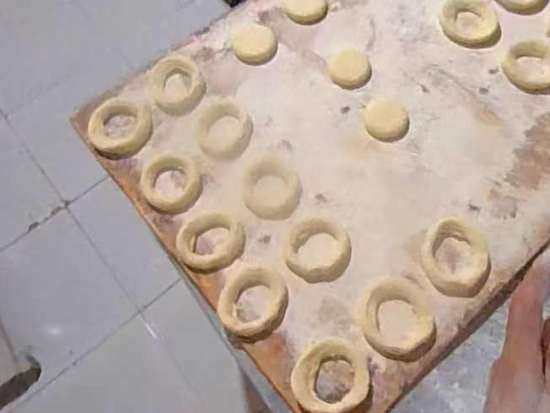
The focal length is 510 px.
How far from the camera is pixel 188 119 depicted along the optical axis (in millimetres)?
550

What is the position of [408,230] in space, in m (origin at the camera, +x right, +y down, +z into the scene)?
(0.126, 0.023, 0.467)

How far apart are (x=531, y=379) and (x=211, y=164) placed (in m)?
0.350

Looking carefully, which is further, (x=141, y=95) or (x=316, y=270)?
(x=141, y=95)

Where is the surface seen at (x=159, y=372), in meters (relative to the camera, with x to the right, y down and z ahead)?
(-0.295, 0.433, 1.432)

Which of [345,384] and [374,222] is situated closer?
[345,384]

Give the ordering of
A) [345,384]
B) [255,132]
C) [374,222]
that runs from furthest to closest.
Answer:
1. [255,132]
2. [374,222]
3. [345,384]

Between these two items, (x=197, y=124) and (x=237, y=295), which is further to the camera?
(x=197, y=124)

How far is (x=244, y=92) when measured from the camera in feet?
1.800

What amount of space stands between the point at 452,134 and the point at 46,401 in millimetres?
1301

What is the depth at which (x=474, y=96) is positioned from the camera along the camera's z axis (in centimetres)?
51.5

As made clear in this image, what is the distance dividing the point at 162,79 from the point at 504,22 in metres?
0.392

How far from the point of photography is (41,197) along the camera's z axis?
190.9 cm

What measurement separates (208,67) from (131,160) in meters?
0.132

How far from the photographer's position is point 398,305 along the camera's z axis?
0.444m

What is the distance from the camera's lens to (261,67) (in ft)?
1.829

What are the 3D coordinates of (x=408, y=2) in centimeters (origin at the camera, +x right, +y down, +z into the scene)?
(15.5, -23.8, 55.8)

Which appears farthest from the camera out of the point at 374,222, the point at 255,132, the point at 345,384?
the point at 255,132

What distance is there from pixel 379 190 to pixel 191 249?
186 mm

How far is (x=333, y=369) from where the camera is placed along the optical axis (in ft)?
1.423

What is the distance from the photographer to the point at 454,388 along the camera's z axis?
0.428m

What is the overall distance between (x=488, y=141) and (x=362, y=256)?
0.181m

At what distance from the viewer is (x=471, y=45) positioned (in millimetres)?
533
